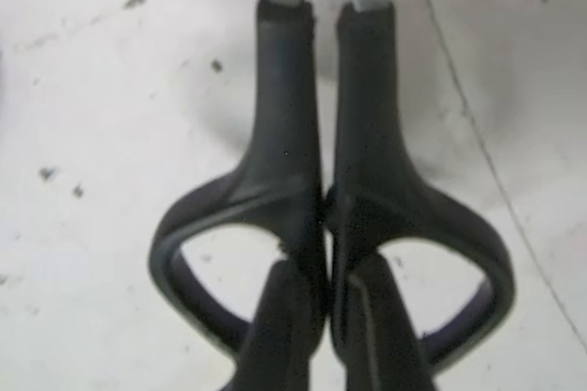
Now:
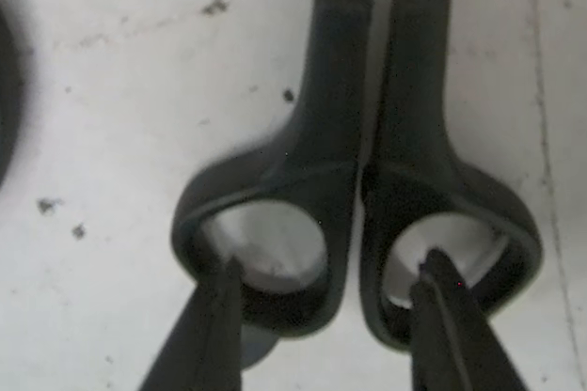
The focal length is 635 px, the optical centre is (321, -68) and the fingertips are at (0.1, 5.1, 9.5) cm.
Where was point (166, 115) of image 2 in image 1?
[120, 93]
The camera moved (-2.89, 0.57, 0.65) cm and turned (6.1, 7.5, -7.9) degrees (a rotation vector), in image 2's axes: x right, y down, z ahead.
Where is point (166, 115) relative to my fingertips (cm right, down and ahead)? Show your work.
In image 1: (120, 93)
Lens distortion: small
With the camera's turn undone = (120, 93) rotated by (-6.1, -7.5, 7.9) degrees = (-12, 140)
Parallax in x = -12 - 166 = -178 px
Pixels from centre = -12 - 321 = -333 px
Depth = (focal length * move right - pixels from centre * move ahead) / parallax = (635 * (-2.89) - (-333) * 0.65) / (-178) = (-1835.15 - (-216.45)) / (-178) = -1618.7 / (-178) = 9.1 cm
Right of the camera ~ -2.2 cm
Down from the camera ~ 2.4 cm
Offset = (right, down, depth) - fingertips = (-2.2, 2.4, 9.1) - (0.1, 5.1, 9.5) = (-2.3, -2.7, -0.4) cm
Between the fingers? no
